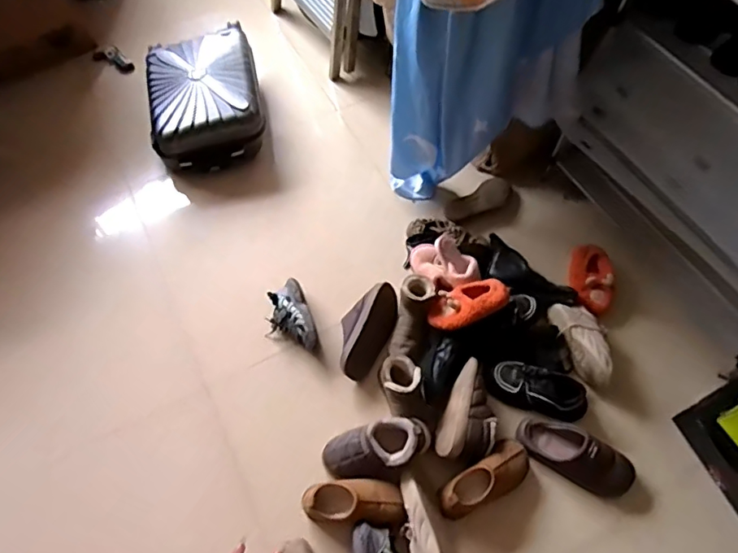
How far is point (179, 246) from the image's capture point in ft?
5.762

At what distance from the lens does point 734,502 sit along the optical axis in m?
1.315

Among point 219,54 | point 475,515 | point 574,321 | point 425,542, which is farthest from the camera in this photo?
point 219,54

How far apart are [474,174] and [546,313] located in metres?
0.552

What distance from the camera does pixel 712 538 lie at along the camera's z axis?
1403 millimetres

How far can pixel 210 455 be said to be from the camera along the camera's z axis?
150.9 centimetres

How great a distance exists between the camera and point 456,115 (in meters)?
1.451

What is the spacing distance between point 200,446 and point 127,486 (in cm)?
23.3

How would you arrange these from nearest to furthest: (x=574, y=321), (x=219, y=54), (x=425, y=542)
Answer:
(x=425, y=542)
(x=574, y=321)
(x=219, y=54)

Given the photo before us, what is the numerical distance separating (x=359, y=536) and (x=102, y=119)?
1851 mm

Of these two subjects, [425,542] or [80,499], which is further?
[80,499]

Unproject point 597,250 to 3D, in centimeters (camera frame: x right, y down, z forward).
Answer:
(71.4, -8.2, 162.9)

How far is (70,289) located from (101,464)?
54.0 cm

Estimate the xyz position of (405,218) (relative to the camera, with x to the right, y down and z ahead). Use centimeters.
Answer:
(14.0, -22.0, 197.3)

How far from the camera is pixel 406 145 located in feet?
5.341

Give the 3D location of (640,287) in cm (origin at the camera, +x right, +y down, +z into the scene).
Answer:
(89.7, 3.6, 172.8)

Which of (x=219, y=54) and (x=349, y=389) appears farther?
(x=219, y=54)

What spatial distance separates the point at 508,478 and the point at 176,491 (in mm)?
933

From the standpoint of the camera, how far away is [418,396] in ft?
4.582

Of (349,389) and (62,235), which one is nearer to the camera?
(349,389)

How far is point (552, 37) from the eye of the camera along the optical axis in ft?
4.235

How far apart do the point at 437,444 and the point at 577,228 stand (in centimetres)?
96.8

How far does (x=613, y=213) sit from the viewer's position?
1815 mm
